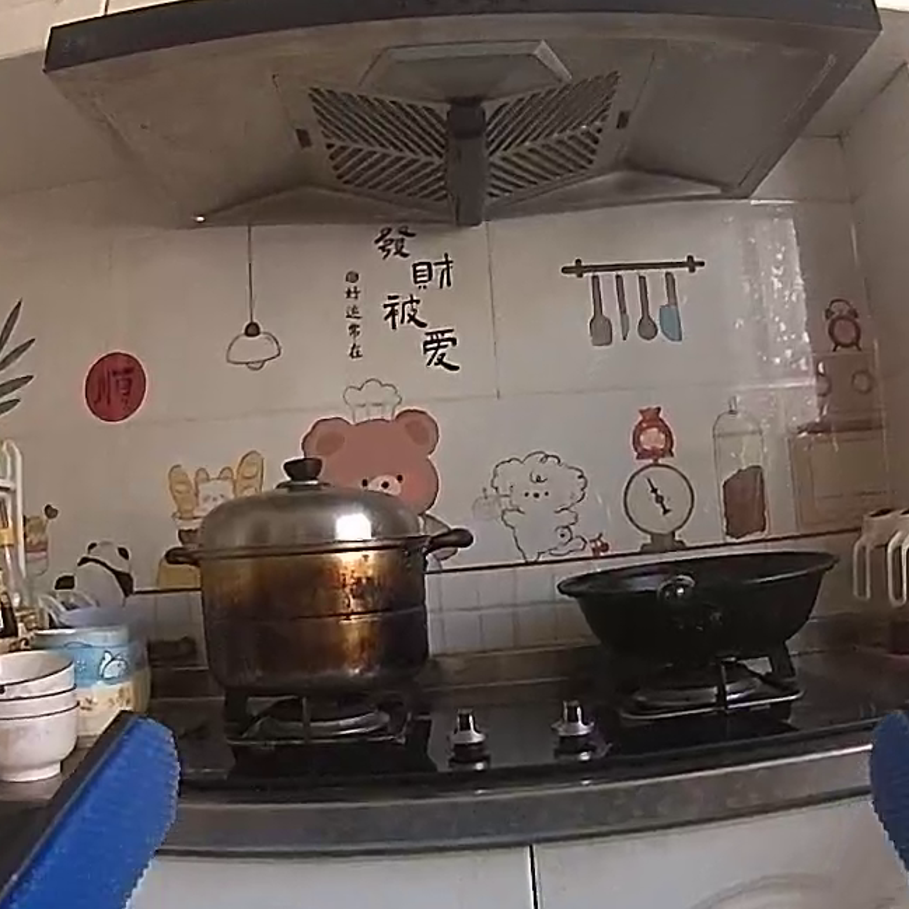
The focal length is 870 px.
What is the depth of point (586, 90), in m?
0.96
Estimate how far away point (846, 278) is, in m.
1.30
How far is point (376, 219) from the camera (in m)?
1.25
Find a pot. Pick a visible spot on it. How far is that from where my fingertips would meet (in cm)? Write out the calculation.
Where the fingertips would meet: at (538, 712), depth ~ 12.9 cm
Pot: at (311, 573), depth ~ 84.0 cm
Ahead = object depth - fingertip depth = 84.0 - 12.9 = 71.1 cm
Right of the fingertips ~ -22.0 cm
Down from the fingertips ~ 6.3 cm
Total distance = sqrt(ahead**2 + right**2 + down**2) = sqrt(71.1**2 + (-22.0)**2 + 6.3**2) = 74.7 cm
